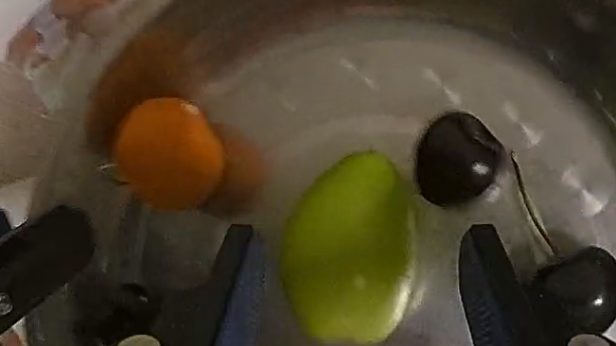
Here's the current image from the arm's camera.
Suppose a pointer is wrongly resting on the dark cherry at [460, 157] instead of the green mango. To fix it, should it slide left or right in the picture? left
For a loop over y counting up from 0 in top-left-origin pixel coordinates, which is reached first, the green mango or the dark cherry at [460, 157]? the dark cherry
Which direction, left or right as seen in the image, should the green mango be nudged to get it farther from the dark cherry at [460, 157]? left
